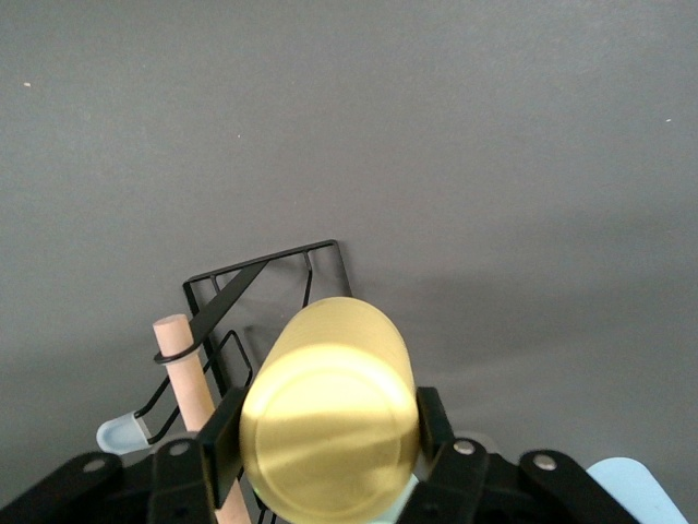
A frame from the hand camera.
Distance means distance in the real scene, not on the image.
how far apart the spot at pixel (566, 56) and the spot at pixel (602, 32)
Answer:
Around 3.1 cm
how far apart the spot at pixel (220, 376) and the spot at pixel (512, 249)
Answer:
Around 27.3 cm
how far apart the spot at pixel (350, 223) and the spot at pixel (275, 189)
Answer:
Around 6.6 cm
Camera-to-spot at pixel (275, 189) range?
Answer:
Around 33.8 cm
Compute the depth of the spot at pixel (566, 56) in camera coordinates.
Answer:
Around 32.0 cm
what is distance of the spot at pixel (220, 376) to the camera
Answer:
Around 37.1 cm
